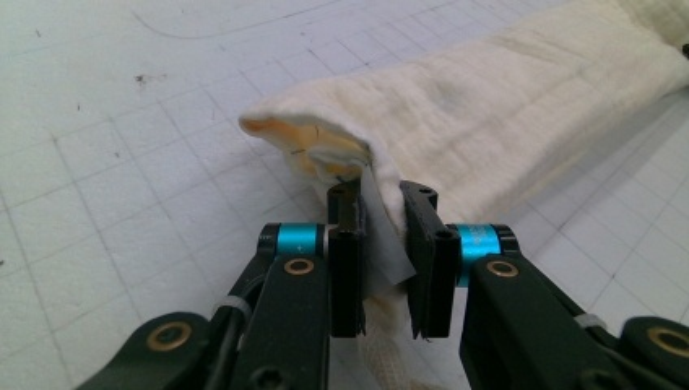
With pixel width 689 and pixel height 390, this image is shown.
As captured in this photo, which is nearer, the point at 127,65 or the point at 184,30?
the point at 127,65

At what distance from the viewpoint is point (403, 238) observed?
0.092 meters

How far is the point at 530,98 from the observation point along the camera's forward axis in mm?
150

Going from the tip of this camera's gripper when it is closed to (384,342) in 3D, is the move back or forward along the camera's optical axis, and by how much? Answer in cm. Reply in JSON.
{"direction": "back", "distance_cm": 2.5}

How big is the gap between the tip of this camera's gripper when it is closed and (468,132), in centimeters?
5.2

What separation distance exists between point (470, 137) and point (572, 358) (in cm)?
9.6

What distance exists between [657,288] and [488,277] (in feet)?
0.380

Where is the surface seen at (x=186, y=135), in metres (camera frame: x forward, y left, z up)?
(0.143, 0.065, 0.024)

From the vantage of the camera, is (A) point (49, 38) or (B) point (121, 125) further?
(A) point (49, 38)

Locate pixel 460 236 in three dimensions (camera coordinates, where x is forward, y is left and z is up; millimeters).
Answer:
(76, -25, -9)

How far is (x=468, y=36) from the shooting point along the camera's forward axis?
219 millimetres

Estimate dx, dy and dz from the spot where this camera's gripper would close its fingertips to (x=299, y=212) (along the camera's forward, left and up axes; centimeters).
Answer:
(1.4, 2.6, 0.1)

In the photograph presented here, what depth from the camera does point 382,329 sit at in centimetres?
9.0

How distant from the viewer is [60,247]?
0.111 meters

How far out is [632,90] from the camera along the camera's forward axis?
183mm

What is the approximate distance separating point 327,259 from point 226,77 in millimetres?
123

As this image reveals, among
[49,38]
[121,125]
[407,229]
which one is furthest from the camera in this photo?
[49,38]

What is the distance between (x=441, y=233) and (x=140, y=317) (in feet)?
0.294

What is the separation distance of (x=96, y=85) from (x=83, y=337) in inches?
4.26

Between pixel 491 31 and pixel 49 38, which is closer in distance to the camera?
pixel 49 38

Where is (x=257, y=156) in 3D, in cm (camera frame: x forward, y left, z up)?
(14.2, 3.5, 1.5)

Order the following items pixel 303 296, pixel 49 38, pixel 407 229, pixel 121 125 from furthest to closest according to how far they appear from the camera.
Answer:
1. pixel 49 38
2. pixel 121 125
3. pixel 407 229
4. pixel 303 296

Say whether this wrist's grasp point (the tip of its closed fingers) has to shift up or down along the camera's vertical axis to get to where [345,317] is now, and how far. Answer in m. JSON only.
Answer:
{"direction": "down", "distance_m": 0.020}

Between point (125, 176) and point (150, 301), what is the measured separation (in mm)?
50

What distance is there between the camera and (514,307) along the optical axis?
59 mm

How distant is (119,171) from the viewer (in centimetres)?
12.9

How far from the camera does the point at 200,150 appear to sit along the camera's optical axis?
0.140 m
